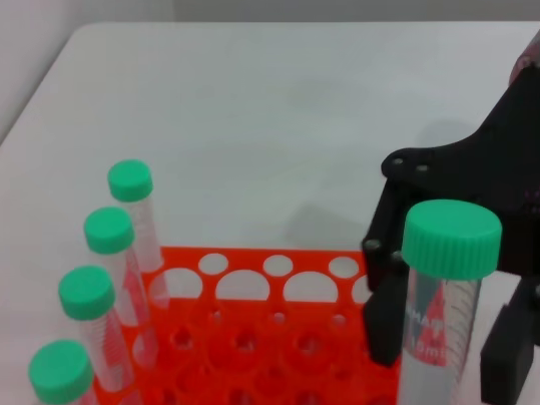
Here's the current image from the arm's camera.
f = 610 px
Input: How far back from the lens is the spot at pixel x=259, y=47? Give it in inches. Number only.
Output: 25
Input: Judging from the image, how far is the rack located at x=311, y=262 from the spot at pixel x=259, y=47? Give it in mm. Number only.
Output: 364
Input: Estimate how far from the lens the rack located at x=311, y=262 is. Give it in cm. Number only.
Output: 34
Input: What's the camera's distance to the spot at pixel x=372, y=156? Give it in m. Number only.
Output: 0.50
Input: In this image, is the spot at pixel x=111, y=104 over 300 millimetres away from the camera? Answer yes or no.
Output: Yes
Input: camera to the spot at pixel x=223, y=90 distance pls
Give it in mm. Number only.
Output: 584
